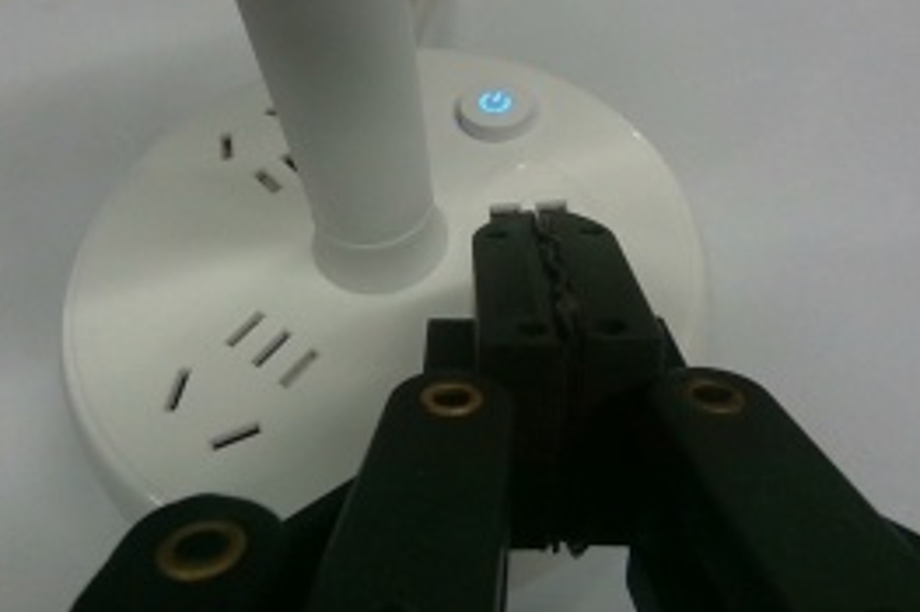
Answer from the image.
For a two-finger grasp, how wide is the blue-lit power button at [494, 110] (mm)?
16
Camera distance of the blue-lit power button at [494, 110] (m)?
0.156
